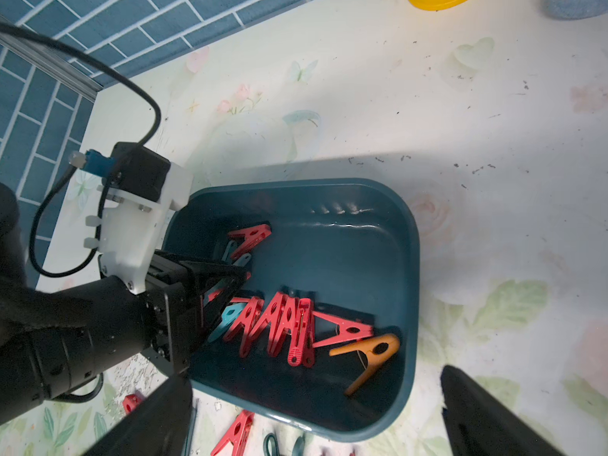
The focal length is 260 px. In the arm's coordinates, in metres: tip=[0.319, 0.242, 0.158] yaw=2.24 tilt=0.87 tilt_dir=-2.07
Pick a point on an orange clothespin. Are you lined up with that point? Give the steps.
Orange clothespin: pixel (365, 346)
Where the gripper would land if it went straight down: (378, 352)
Offset right in the picture ≈ -0.010 m
Offset up in the picture ≈ 0.004 m
Picture right, in the arm's axes = (cos(yaw), sin(yaw)) = (cos(2.24), sin(2.24)) = (-0.620, 0.784)
Picture up, in the arm's axes = (-sin(yaw), cos(yaw)) = (-0.784, -0.620)
Move = offset right × picture right + offset up × picture up = -0.010 × (-0.620, 0.784) + 0.004 × (-0.784, -0.620) = (0.003, -0.010) m
Goal = tip + move = (0.319, 0.242) + (0.003, -0.010) = (0.322, 0.232) m
Length of the move = √(0.003² + (-0.010)²) = 0.010 m
Lined up (within 0.02 m)? 0.010 < 0.02, so yes
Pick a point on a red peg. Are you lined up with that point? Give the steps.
Red peg: pixel (255, 233)
Where the gripper would land if it went straight down: (378, 352)
Offset right in the picture ≈ -0.130 m
Offset up in the picture ≈ 0.110 m
Picture right, in the arm's axes = (cos(yaw), sin(yaw)) = (cos(2.24), sin(2.24)) = (-0.620, 0.784)
Picture up, in the arm's axes = (-sin(yaw), cos(yaw)) = (-0.784, -0.620)
Move = offset right × picture right + offset up × picture up = -0.130 × (-0.620, 0.784) + 0.110 × (-0.784, -0.620) = (-0.006, -0.170) m
Goal = tip + move = (0.319, 0.242) + (-0.006, -0.170) = (0.313, 0.072) m
Length of the move = √((-0.006)² + (-0.170)²) = 0.170 m
Lined up (within 0.02 m)? 0.170 ≥ 0.02, so no
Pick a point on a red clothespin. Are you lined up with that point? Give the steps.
Red clothespin: pixel (237, 434)
Where the gripper would land if it went straight down: (378, 352)
Offset right in the picture ≈ -0.138 m
Offset up in the picture ≈ -0.072 m
Picture right, in the arm's axes = (cos(yaw), sin(yaw)) = (cos(2.24), sin(2.24)) = (-0.620, 0.784)
Picture up, in the arm's axes = (-sin(yaw), cos(yaw)) = (-0.784, -0.620)
Move = offset right × picture right + offset up × picture up = -0.138 × (-0.620, 0.784) + (-0.072) × (-0.784, -0.620) = (0.142, -0.064) m
Goal = tip + move = (0.319, 0.242) + (0.142, -0.064) = (0.461, 0.178) m
Length of the move = √(0.142² + (-0.064)²) = 0.156 m
Lined up (within 0.02 m)? 0.156 ≥ 0.02, so no
